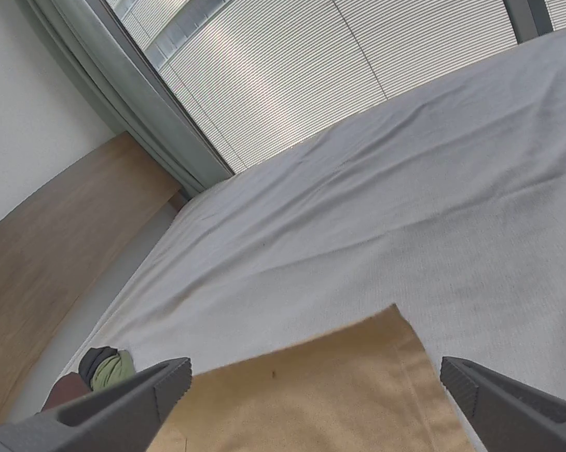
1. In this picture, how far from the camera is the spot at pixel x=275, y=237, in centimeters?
48.3 cm
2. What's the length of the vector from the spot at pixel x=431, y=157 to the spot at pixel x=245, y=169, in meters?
0.992 m
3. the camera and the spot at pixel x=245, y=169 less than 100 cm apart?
no
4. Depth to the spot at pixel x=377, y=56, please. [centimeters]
83.7 cm
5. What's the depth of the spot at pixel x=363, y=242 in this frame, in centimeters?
32.8 cm
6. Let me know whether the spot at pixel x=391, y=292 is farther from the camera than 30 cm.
no
